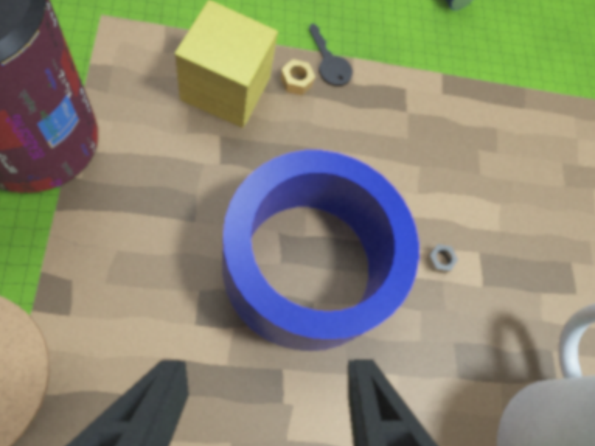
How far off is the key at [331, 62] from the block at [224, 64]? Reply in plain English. The distance is about 9.5 centimetres.
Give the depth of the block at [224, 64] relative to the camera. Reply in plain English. About 28.7 centimetres from the camera.
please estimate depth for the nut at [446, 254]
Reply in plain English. It's 31.1 centimetres away.
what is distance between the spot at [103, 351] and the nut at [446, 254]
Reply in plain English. Just about 20.9 centimetres.
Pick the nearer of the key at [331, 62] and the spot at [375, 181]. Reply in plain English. Going with the spot at [375, 181].
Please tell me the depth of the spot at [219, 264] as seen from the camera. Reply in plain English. About 28.9 centimetres.
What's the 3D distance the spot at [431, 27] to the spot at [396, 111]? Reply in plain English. Just about 8.6 centimetres.
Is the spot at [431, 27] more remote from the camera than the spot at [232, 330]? yes
